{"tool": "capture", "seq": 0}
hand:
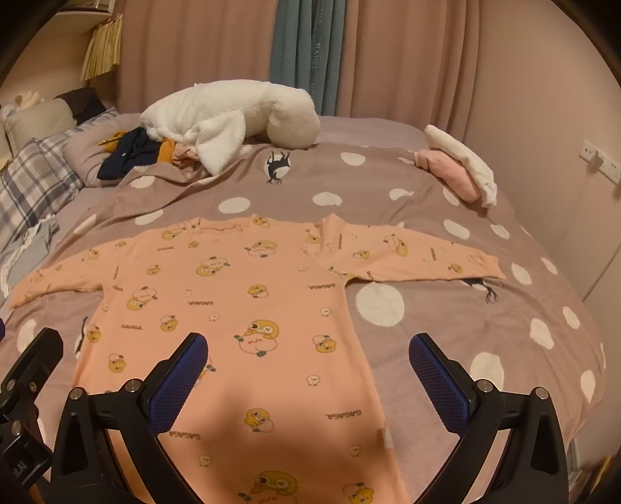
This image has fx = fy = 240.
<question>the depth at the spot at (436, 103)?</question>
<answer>106.0 centimetres</answer>
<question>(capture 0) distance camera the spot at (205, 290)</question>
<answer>28.2 centimetres</answer>
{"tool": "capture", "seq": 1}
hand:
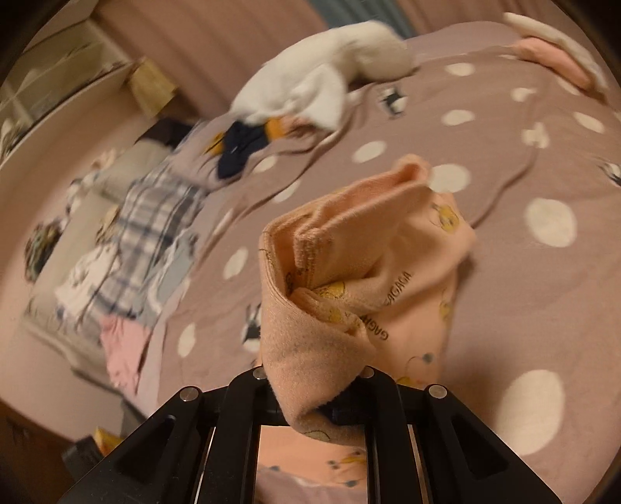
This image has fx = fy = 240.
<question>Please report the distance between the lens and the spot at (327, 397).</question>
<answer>6.6 centimetres</answer>
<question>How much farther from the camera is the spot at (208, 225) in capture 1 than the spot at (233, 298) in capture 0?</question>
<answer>38.8 centimetres</answer>
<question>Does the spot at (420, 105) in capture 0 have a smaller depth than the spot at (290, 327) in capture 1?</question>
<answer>No</answer>
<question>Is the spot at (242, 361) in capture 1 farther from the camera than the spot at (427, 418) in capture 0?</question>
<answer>Yes</answer>
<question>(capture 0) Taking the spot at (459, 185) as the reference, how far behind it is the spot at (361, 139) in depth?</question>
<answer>22.1 centimetres</answer>
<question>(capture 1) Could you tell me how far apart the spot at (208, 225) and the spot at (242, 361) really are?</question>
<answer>50.0 centimetres</answer>
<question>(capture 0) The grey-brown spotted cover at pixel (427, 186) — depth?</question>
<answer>55.7 centimetres</answer>
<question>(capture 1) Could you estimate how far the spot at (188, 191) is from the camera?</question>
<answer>80.7 centimetres</answer>
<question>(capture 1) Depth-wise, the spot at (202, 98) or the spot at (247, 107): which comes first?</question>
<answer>The spot at (247, 107)</answer>
